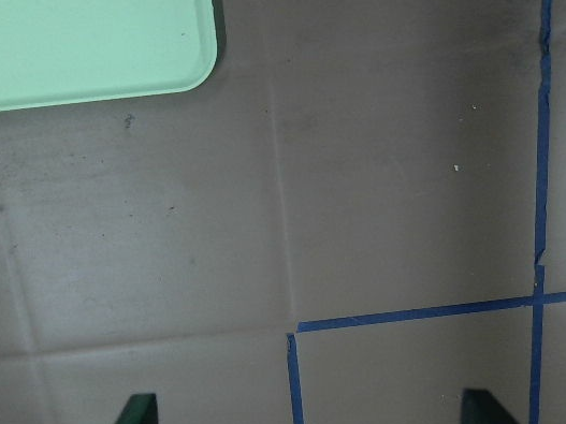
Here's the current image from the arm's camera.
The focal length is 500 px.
Measured from the camera, pixel (x=321, y=223) is 44.7 centimetres away.
A string stretched from pixel (x=83, y=315) to pixel (x=418, y=224) would measure 31.7 centimetres.
Seen from the camera, pixel (x=212, y=62) lies at a depth of 40.7 centimetres.
